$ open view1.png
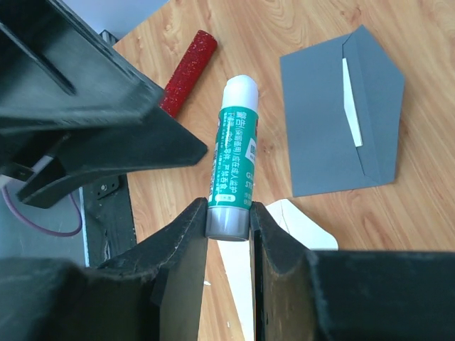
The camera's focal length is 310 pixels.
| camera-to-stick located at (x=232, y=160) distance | 5.2 inches |
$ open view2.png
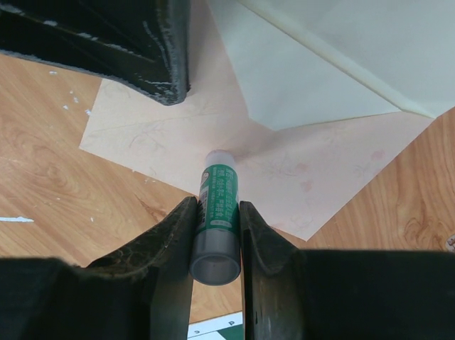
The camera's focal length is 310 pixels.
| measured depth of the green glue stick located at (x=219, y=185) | 5.6 inches |
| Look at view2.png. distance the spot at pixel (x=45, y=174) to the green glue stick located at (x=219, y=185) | 4.4 inches |
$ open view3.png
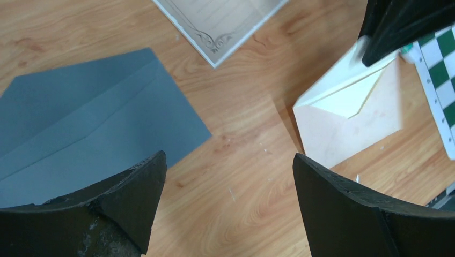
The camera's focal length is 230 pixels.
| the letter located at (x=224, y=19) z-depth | 11.0 inches |
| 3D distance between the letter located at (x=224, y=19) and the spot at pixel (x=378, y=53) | 6.8 inches |
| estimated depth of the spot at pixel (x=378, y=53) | 9.2 inches |
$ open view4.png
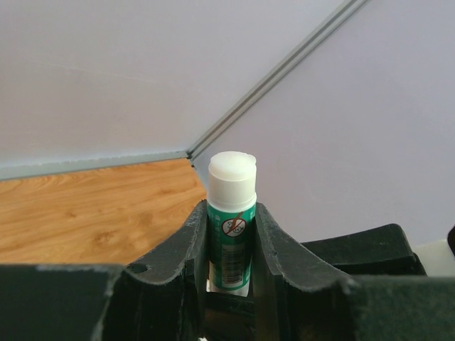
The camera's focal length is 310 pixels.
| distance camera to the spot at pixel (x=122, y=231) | 24.6 inches |
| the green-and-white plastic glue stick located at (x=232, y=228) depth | 4.6 inches |
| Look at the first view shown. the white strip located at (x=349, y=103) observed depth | 15.5 inches |
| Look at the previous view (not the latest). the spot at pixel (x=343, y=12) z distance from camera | 12.7 inches |
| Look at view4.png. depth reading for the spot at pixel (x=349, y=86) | 28.6 inches |
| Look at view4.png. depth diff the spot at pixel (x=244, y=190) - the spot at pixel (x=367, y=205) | -24.6 inches |
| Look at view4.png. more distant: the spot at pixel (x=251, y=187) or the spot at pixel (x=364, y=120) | The spot at pixel (x=364, y=120) |
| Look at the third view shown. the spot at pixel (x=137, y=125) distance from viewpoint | 10.3 inches |
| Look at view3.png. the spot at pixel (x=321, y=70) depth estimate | 12.5 inches |
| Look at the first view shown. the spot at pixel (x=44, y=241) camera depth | 25.9 inches |
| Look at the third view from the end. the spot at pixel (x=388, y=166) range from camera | 7.2 inches |
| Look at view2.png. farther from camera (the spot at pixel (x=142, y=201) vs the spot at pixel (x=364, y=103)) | The spot at pixel (x=142, y=201) |
